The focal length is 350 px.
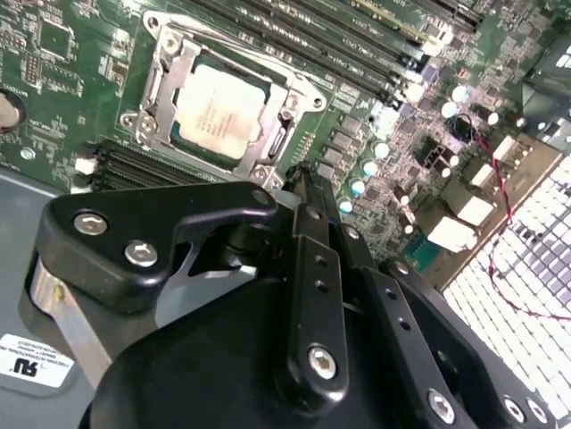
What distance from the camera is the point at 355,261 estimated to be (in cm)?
11.1

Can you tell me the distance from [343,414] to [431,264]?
0.629 ft

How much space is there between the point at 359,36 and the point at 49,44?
0.164 m

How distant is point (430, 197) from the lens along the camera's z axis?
22.5 cm

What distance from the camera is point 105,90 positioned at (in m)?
0.197

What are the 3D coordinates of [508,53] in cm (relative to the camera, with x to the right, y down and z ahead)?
(11.9, -8.4, 18.5)

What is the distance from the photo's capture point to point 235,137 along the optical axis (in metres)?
0.201

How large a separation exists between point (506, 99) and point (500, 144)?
2.6cm

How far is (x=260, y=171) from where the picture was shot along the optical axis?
21.4 cm

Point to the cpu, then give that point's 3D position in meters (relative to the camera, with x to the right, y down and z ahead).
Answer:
(219, 108), at (-0.036, -0.056, 0.193)

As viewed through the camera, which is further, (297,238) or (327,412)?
(297,238)

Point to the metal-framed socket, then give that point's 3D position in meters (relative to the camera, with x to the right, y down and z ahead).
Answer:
[160, 81], at (-0.067, -0.070, 0.189)

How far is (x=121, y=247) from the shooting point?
0.237ft

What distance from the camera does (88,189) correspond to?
0.214 m

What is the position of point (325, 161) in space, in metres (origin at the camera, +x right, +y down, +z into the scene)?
(0.024, -0.030, 0.213)

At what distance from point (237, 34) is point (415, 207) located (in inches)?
5.88

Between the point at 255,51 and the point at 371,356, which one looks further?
the point at 255,51

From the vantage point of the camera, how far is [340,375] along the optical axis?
6.4 centimetres

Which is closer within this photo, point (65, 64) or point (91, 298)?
point (91, 298)
